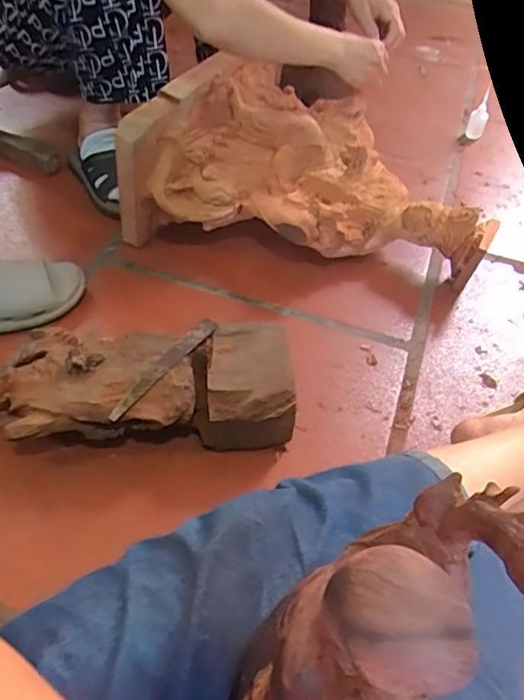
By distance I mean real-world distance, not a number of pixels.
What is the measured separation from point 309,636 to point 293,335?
23.11 inches

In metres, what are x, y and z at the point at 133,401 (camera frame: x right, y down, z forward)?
(-0.144, 0.058, 0.630)

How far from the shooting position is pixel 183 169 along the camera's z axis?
2.716 feet

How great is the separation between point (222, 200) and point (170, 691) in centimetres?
65.3

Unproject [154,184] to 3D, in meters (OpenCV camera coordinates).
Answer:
(-0.158, -0.244, 0.826)

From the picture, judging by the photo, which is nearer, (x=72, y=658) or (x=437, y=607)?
(x=437, y=607)

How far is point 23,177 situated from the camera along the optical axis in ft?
3.329

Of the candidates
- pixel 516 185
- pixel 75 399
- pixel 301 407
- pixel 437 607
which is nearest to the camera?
pixel 437 607

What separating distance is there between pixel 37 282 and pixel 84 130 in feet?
1.133

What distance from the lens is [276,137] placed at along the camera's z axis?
0.854 m

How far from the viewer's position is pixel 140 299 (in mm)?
875

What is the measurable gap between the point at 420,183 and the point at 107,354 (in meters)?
0.714

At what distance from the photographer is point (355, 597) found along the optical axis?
20.0cm

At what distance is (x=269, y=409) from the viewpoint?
2.076 ft

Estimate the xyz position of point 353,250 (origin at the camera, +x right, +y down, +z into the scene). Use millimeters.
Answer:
(144, -156, 883)

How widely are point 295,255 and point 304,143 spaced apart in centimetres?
17.0

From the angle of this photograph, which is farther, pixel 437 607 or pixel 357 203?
pixel 357 203

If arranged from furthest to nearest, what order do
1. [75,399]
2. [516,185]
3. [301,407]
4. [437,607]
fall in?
[516,185]
[301,407]
[75,399]
[437,607]

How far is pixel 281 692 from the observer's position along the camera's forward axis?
239 mm

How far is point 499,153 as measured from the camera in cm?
112.7

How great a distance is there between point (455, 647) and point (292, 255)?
2.509ft

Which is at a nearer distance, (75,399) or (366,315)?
(75,399)

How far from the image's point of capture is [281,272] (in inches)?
35.22
